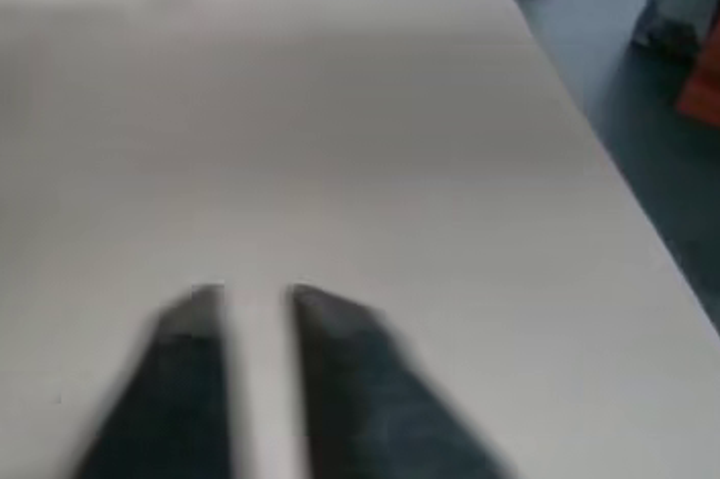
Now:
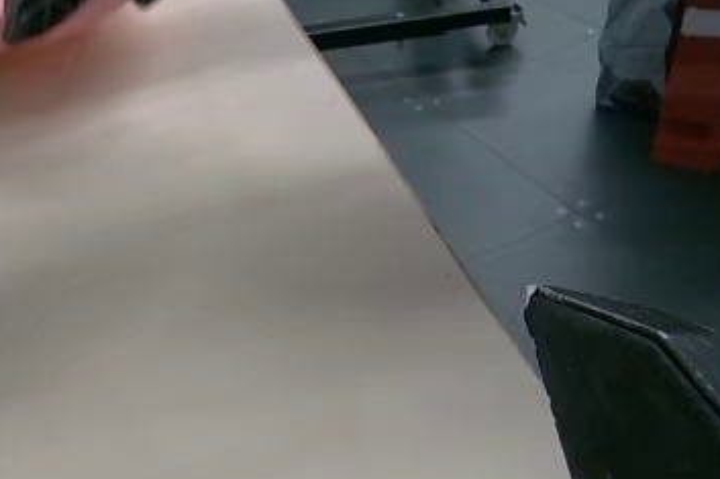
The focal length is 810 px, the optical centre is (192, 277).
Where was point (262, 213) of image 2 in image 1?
[291, 3]
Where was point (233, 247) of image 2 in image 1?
[247, 36]
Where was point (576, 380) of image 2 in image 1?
on the gripper
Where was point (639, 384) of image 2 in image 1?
on the gripper
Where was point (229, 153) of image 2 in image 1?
out of view
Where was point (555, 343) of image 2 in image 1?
on the gripper
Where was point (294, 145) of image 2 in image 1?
out of view
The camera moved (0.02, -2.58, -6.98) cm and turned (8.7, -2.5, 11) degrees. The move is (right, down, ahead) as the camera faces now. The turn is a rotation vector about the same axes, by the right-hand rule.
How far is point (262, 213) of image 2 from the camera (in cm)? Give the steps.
In image 1: (291, 3)
Lens distortion: small
With the camera's turn undone = (291, 3) rotated by (-8.7, 2.5, -11) degrees = (281, 116)
Disparity in y = 116 − 213 = -97 px
Pixels from centre = 116 − 277 = -161 px
Depth = (focal length × move down − pixels from centre × move ahead) / disparity = (810 × (-2.58) − (-161) × (-6.98)) / (-97) = (-2089.8 − 1123.78) / (-97) = -3213.58 / (-97) = 33.1 cm
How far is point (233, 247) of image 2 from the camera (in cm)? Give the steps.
In image 1: (247, 36)
Lens distortion: small
With the camera's turn undone = (247, 36) rotated by (-8.7, 2.5, -11) degrees = (246, 155)
Disparity in y = 155 − 247 = -92 px
Pixels from centre = 155 − 277 = -122 px
Depth = (focal length × move down − pixels from centre × move ahead) / disparity = (810 × (-2.58) − (-122) × (-6.98)) / (-92) = (-2089.8 − 851.56) / (-92) = -2941.36 / (-92) = 32.0 cm
